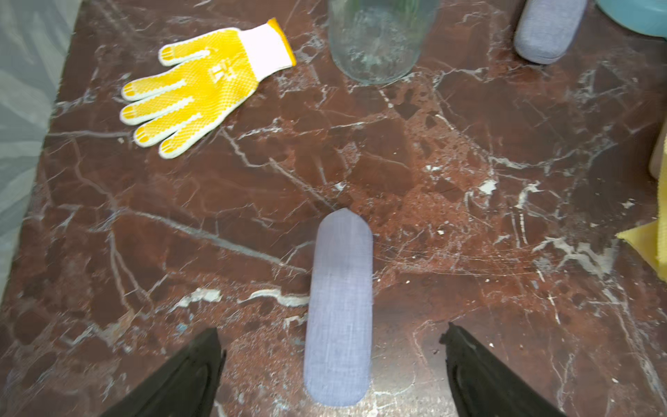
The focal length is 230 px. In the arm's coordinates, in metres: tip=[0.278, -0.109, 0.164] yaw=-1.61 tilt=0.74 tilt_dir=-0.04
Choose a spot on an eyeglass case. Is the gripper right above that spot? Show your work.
Eyeglass case: pixel (339, 306)
Spot straight below the gripper: (332, 305)
Error right in the picture ~ 0.007 m
Error up in the picture ~ -0.001 m
Picture right, in the arm's axes = (cos(yaw), sin(yaw)) = (cos(-1.61), sin(-1.61)) = (-0.039, -0.999)
Picture up, in the arm's axes = (-sin(yaw), cos(yaw)) = (0.999, -0.039)
Move = error right * picture right + error up * picture up = 0.007 * (-0.039, -0.999) + (-0.001) * (0.999, -0.039) = (-0.001, -0.007) m
New position = tip + move = (0.278, -0.109) + (-0.001, -0.007) = (0.277, -0.116) m
Distance to move = sqrt((-0.001)**2 + (-0.007)**2) = 0.007 m
Lined up (within 0.02 m)? 0.007 < 0.02, so yes
